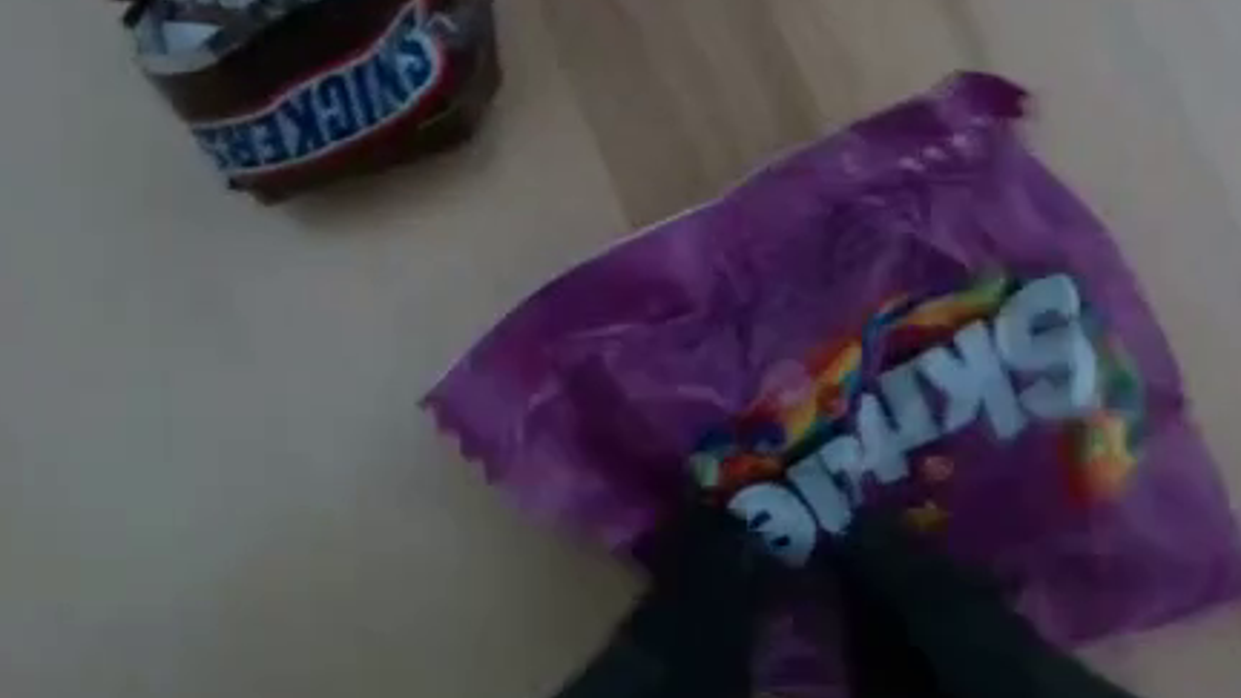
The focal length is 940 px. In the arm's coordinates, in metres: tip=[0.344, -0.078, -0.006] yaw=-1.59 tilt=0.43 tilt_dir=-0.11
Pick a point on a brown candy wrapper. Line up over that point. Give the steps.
Brown candy wrapper: at (311, 4)
Spot straight below the gripper: (773, 545)
Offset right in the picture ≈ -0.047 m
Offset up in the picture ≈ 0.052 m
Picture right, in the arm's axes = (cos(yaw), sin(yaw)) = (cos(-1.59), sin(-1.59)) = (-0.019, -1.000)
Picture up, in the arm's axes = (-sin(yaw), cos(yaw)) = (1.000, -0.019)
Move = offset right * picture right + offset up * picture up = -0.047 * (-0.019, -1.000) + 0.052 * (1.000, -0.019) = (0.053, 0.046) m
New position = tip + move = (0.344, -0.078) + (0.053, 0.046) = (0.397, -0.032) m
Distance to move = sqrt(0.053^2 + 0.046^2) = 0.070 m
Lined up already (within 0.02 m)? 0.070 >= 0.02, so no
